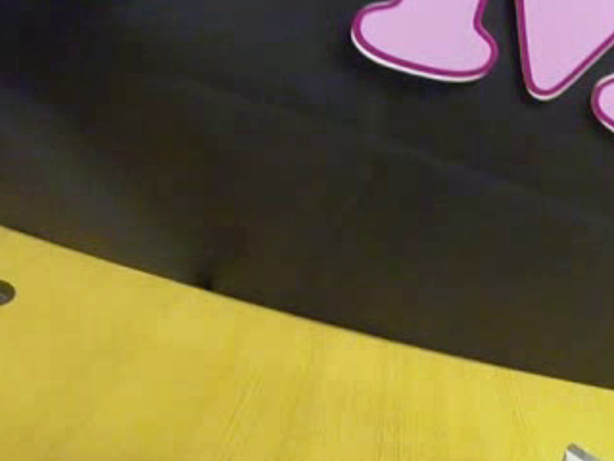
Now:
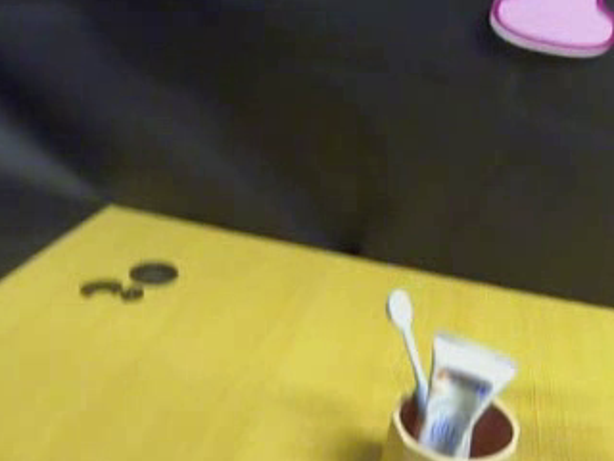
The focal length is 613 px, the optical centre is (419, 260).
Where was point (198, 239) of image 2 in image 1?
[50, 257]
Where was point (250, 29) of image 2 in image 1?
[105, 34]
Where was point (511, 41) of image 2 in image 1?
[374, 60]
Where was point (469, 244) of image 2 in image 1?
[321, 283]
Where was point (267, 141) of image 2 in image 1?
[114, 157]
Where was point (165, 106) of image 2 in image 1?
[17, 113]
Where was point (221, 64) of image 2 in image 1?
[73, 71]
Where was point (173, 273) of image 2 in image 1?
[8, 293]
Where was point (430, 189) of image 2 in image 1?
[280, 220]
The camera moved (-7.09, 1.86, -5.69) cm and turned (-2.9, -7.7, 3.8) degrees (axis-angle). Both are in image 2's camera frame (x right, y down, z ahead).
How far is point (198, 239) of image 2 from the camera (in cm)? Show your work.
Match in image 1: (50, 257)
Lens distortion: too large to triangulate
Depth ≈ 70.7 cm
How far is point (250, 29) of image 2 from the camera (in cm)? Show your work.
Match in image 1: (105, 34)
Lens distortion: too large to triangulate
Depth ≈ 55.7 cm
